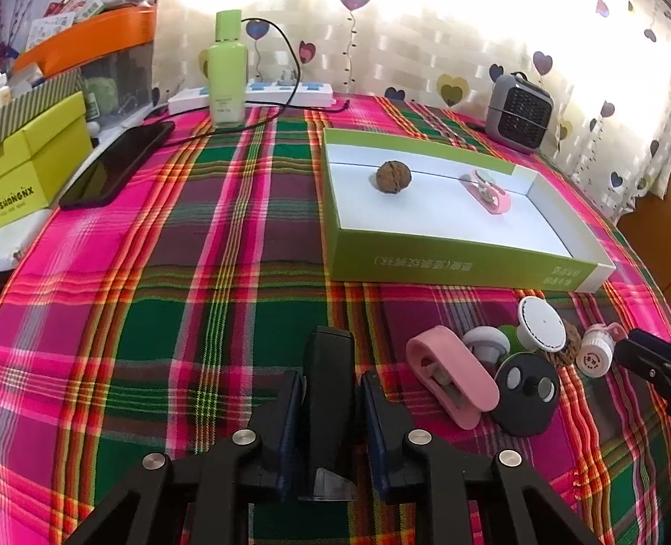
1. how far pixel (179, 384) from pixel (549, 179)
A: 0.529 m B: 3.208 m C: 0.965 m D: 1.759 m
A
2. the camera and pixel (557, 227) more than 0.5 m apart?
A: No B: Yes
A
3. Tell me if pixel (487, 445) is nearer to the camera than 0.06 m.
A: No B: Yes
A
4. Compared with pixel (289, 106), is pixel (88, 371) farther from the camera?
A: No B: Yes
A
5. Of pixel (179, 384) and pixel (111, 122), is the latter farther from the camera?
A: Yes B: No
A
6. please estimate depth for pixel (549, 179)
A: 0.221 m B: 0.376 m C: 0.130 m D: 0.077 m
B
